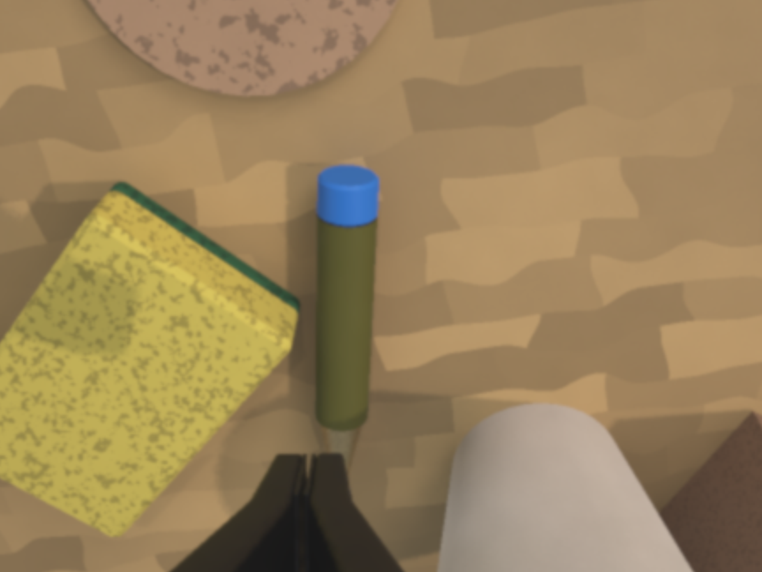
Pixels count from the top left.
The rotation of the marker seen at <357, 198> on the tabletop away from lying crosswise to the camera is 87°.
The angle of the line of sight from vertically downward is 30°.
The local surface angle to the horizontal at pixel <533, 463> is 81°.
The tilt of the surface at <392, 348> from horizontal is 0°.
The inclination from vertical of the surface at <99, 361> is 90°.
